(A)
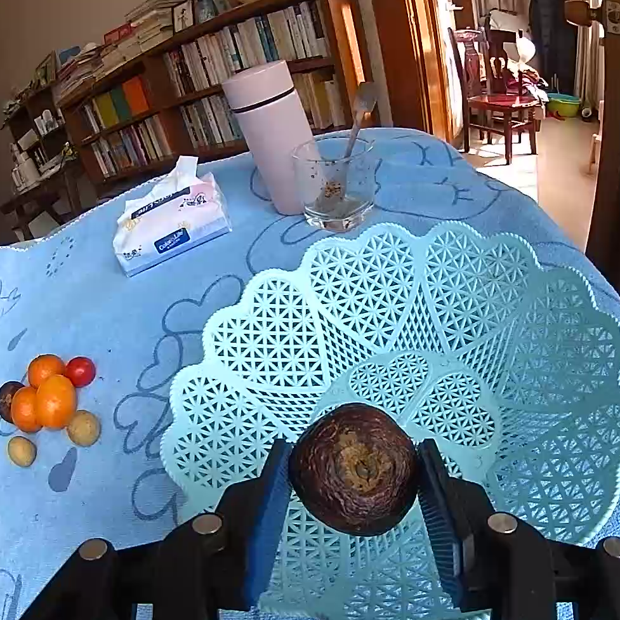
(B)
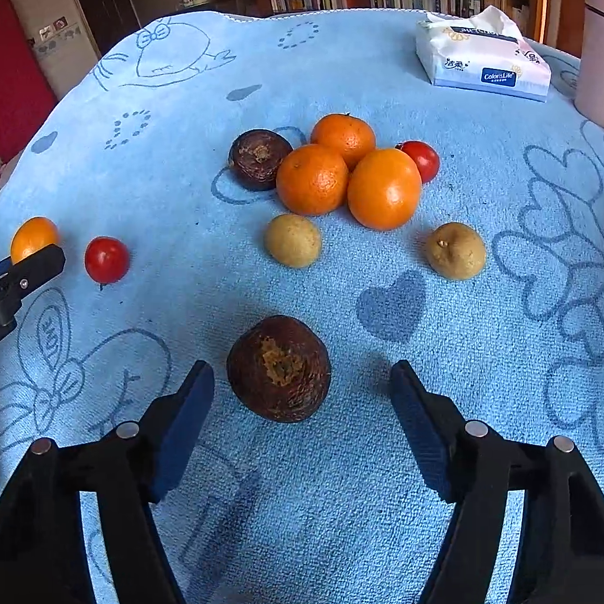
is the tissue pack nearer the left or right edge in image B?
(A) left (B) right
B
